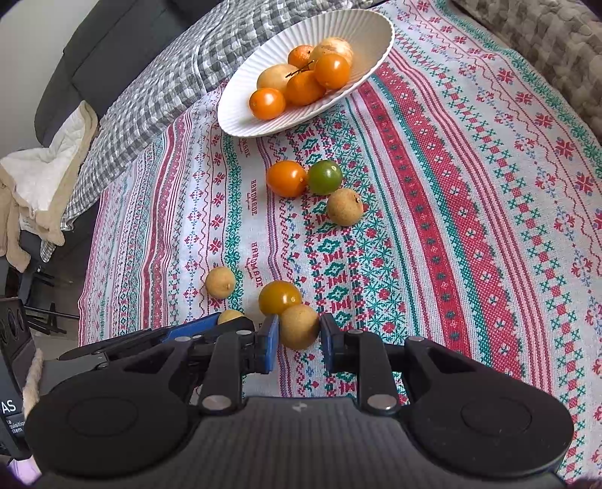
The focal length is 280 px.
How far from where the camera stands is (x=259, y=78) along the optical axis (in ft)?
0.815

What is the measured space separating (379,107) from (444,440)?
0.228 m

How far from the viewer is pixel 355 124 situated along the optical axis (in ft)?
0.701

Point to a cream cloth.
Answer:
[38, 180]

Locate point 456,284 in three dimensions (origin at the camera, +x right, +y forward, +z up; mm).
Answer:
(91, 143, -16)

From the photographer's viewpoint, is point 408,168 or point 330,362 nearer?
point 330,362

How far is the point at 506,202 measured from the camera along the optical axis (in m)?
0.138

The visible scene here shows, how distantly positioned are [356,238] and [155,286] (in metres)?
0.237

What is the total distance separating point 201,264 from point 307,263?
0.388 ft

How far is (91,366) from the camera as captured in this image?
137mm

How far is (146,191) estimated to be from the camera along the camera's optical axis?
1.308 ft

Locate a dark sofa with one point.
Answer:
(112,38)

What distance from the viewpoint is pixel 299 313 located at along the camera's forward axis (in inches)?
5.47

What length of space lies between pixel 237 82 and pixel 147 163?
0.253 meters

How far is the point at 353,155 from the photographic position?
0.213 metres

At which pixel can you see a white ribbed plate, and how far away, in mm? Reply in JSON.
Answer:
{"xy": [361, 26], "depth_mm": 220}

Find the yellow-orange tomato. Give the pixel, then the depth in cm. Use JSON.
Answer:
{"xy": [280, 296], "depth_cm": 18.2}

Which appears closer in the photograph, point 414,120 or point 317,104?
point 414,120

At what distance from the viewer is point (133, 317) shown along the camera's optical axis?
12.19 inches

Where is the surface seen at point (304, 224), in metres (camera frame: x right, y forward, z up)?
(0.005, 0.216, 0.024)

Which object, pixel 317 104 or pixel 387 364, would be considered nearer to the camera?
pixel 387 364
